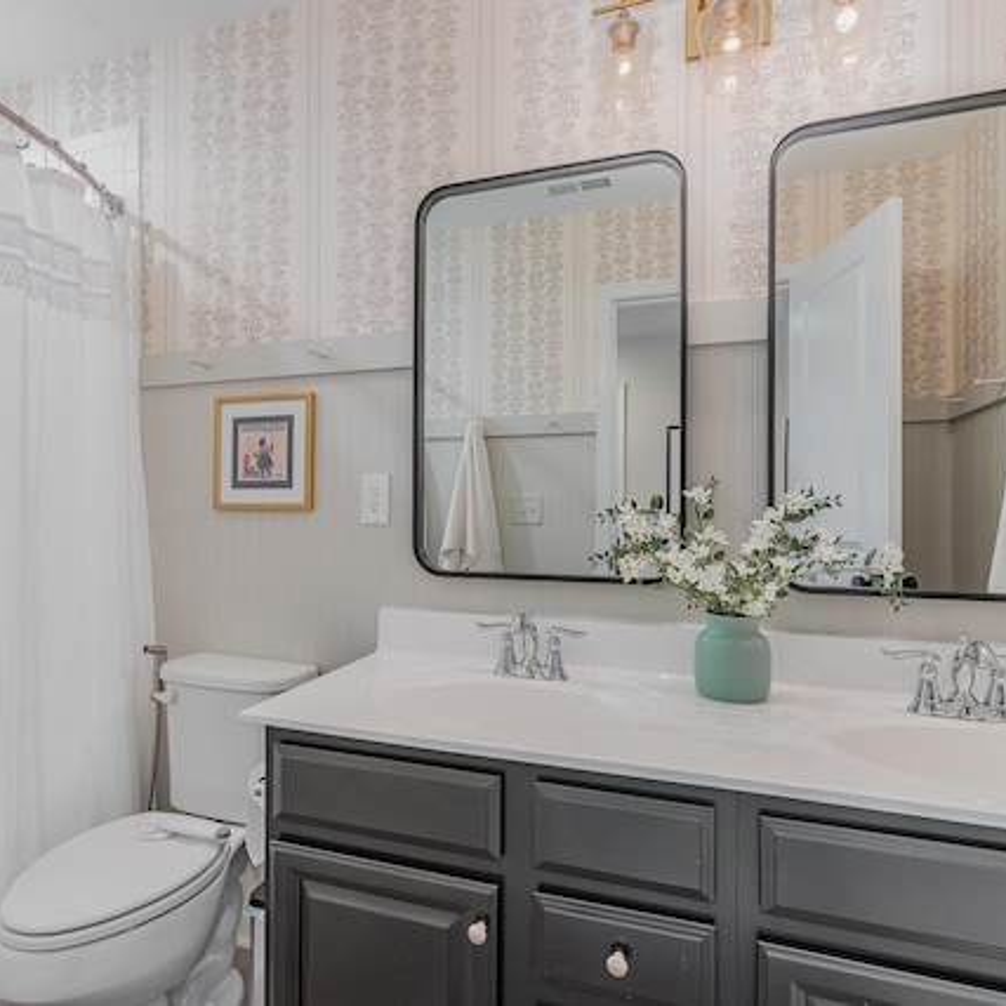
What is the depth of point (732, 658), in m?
1.273
